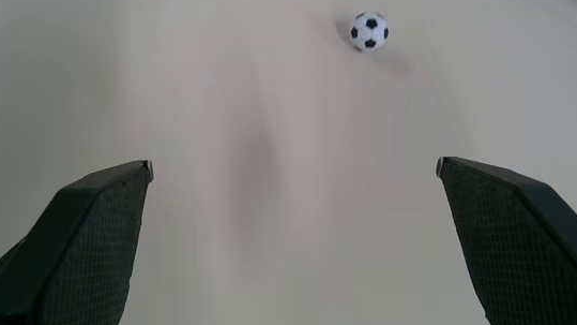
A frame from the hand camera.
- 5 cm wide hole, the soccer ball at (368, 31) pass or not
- Yep
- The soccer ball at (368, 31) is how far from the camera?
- Roughly 248 mm
